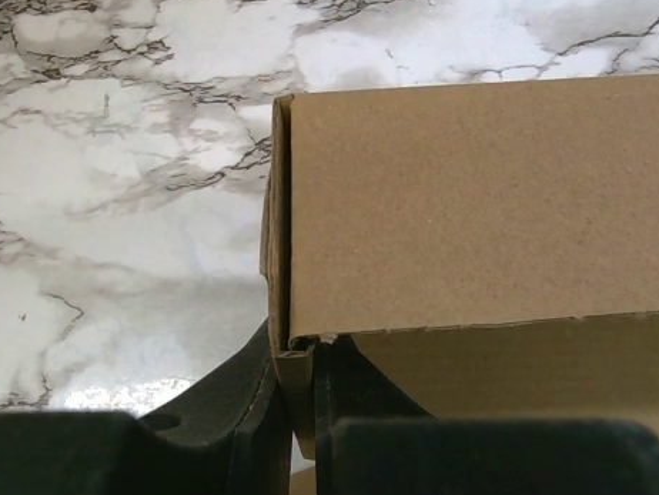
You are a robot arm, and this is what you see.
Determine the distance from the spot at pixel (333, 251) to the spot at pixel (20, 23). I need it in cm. 21.0 centimetres
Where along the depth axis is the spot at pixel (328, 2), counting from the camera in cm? 22.2 centimetres
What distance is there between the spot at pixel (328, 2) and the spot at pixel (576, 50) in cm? 9.8 centimetres
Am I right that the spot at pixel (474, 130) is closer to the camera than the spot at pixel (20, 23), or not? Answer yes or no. Yes
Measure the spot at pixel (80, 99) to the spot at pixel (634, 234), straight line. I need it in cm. 19.9 centimetres
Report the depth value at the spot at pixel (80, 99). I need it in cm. 21.2 centimetres
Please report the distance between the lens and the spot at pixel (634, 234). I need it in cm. 8.2 centimetres
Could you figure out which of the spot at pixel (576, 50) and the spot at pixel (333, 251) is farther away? The spot at pixel (576, 50)
